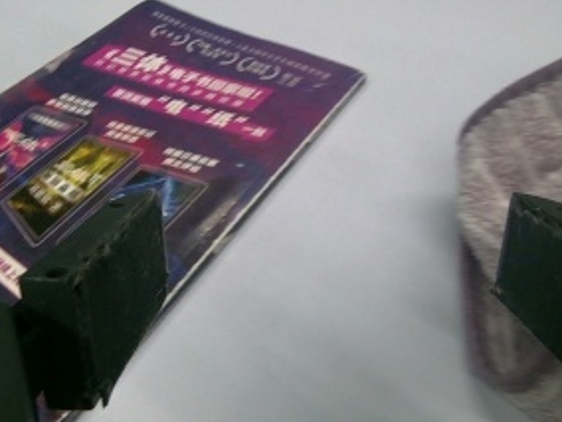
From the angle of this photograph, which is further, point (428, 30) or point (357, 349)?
point (428, 30)

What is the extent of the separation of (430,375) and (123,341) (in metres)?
0.12

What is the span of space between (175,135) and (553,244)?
0.20m

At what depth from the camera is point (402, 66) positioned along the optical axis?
0.27 metres

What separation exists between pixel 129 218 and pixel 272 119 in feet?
0.54

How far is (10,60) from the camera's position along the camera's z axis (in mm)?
319

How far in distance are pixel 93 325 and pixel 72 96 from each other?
24.1 cm

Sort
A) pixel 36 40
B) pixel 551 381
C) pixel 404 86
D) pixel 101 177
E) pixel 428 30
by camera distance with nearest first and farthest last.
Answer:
pixel 551 381, pixel 101 177, pixel 404 86, pixel 428 30, pixel 36 40

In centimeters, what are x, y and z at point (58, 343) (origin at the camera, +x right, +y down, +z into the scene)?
(-3.5, 2.1, 6.9)

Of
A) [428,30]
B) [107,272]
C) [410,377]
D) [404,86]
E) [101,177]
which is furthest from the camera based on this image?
[428,30]

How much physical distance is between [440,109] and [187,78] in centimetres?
15.5

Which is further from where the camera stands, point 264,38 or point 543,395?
point 264,38

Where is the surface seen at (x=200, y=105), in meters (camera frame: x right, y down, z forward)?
(-0.047, -0.062, 0.253)

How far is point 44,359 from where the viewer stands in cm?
6.9

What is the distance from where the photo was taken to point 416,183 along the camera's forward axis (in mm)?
212

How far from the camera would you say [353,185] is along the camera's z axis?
0.21 m

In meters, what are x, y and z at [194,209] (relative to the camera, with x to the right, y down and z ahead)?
(-0.041, -0.001, 0.206)

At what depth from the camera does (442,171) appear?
0.21 m

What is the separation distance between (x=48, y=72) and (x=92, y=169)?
103 mm

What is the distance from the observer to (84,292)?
68 millimetres

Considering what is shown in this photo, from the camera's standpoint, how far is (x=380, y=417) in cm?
15.1

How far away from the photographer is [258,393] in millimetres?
160

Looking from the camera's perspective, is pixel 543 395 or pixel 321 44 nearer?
pixel 543 395
